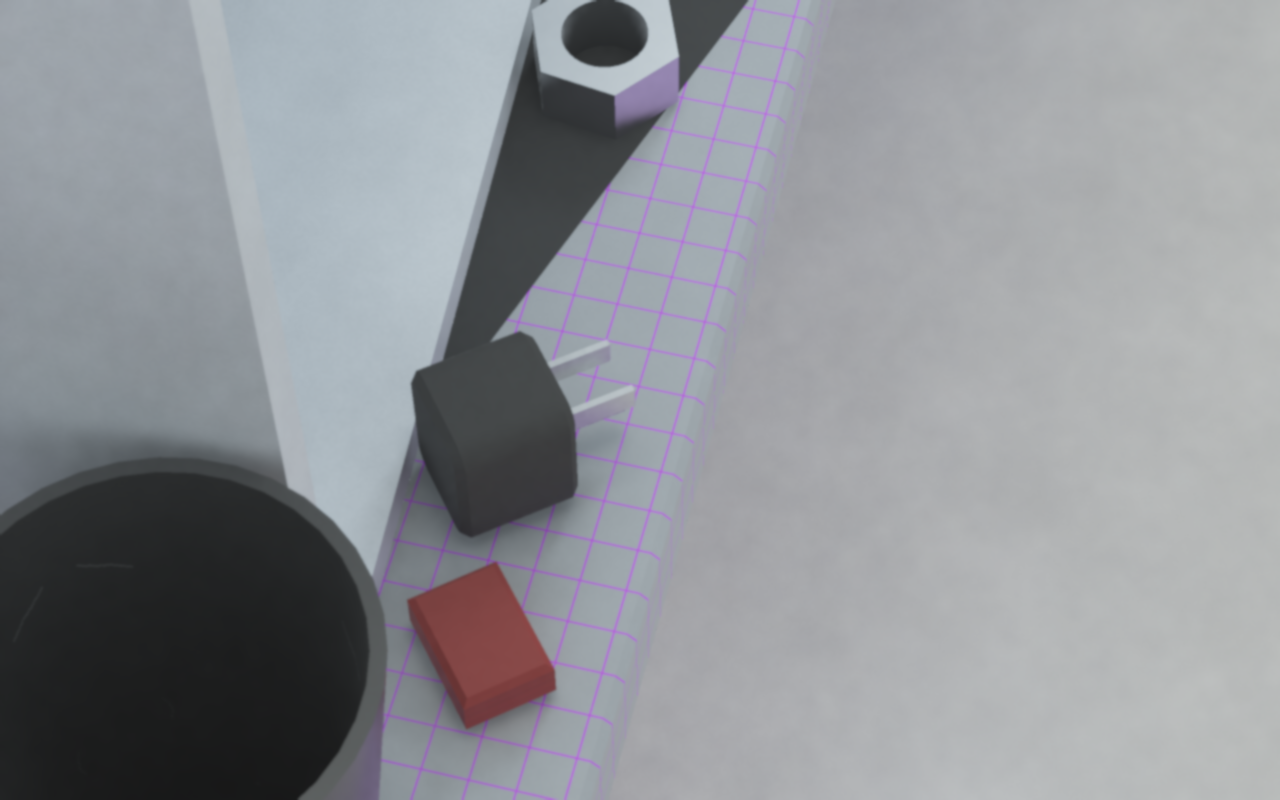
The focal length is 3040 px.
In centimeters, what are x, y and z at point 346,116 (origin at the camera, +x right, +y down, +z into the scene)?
(-6.8, -6.5, 70.2)

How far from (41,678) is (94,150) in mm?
128

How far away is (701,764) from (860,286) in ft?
1.031

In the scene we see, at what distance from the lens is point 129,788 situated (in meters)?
0.597

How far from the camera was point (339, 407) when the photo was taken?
0.659 meters

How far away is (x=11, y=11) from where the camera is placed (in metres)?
0.439

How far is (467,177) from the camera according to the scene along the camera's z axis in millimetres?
692

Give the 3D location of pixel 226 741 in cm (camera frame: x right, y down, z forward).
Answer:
(-8.1, 6.7, 59.7)

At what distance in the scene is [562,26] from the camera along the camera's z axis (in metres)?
0.709

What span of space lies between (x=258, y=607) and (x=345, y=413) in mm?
107

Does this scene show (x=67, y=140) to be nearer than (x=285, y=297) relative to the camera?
Yes

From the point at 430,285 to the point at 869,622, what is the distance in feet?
3.164

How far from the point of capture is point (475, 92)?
2.314 feet

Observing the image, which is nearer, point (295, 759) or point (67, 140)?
point (67, 140)

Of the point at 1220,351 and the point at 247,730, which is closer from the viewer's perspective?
the point at 247,730

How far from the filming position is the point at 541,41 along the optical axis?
2.315ft

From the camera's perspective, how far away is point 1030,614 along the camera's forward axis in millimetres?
1616
